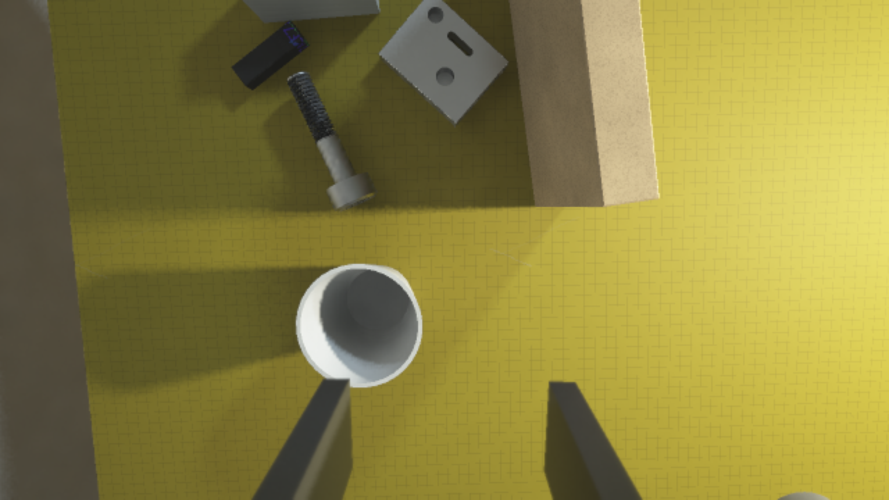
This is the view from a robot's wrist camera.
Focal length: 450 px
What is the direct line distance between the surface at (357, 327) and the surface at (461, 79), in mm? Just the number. 226
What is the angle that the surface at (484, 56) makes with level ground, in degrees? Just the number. 0
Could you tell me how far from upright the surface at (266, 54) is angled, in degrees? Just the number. 90
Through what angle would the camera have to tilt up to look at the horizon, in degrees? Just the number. 85
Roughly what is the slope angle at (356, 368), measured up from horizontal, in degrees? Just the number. 82
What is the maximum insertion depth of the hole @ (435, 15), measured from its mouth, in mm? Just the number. 12
